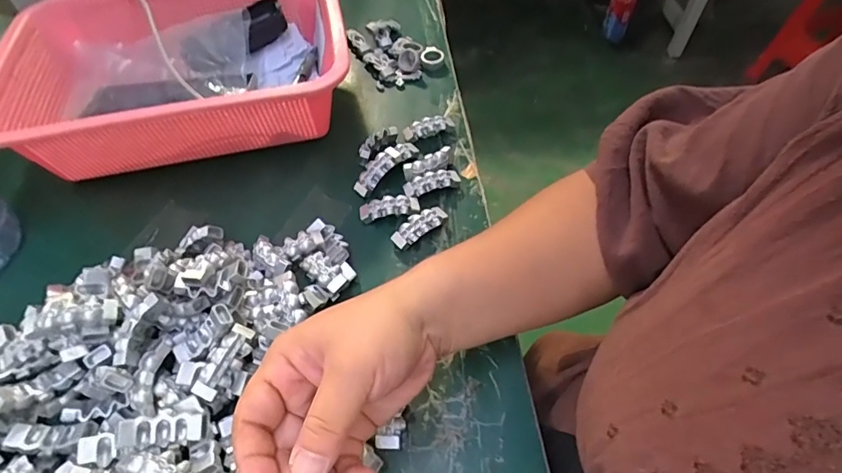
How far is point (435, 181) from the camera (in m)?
0.41
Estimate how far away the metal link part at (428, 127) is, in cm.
45.0
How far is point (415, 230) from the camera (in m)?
0.37
